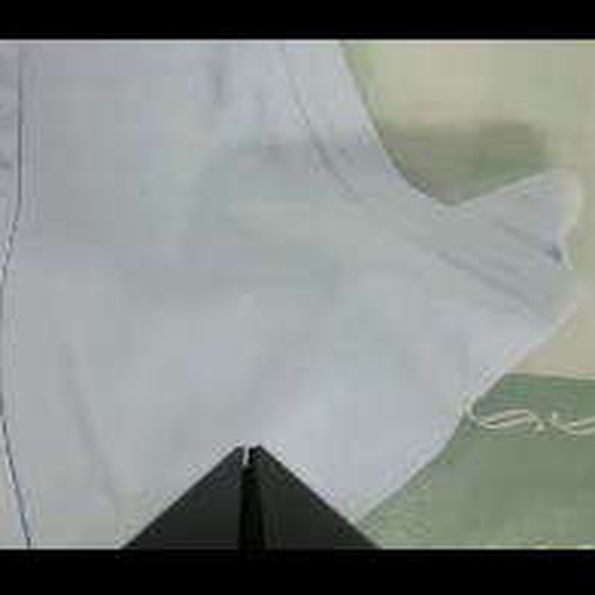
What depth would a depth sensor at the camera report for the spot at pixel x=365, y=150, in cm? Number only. 26.2
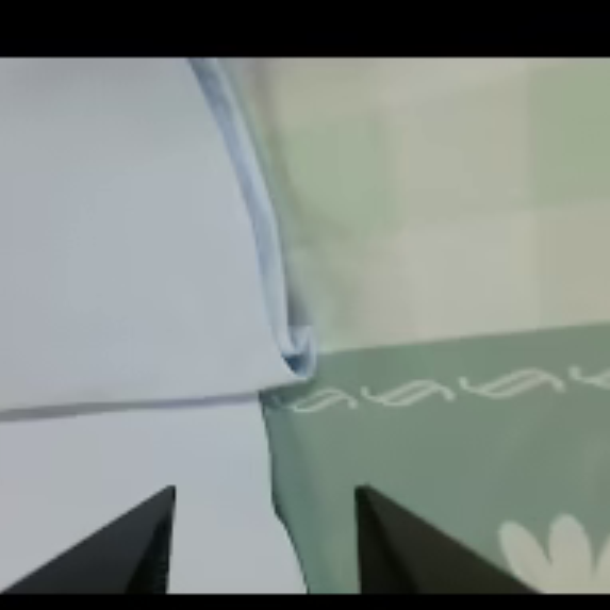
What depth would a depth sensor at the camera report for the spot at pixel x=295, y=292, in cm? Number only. 27.3
